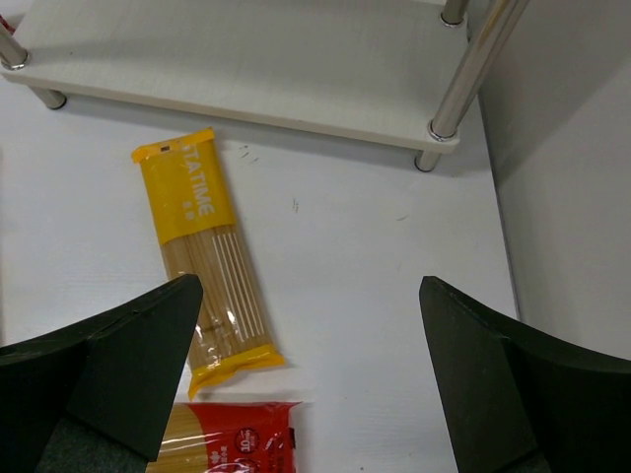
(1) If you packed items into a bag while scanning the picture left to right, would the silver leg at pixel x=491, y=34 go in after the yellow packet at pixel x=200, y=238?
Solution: yes
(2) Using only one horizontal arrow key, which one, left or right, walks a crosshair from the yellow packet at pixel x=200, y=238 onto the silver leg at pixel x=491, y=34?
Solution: right
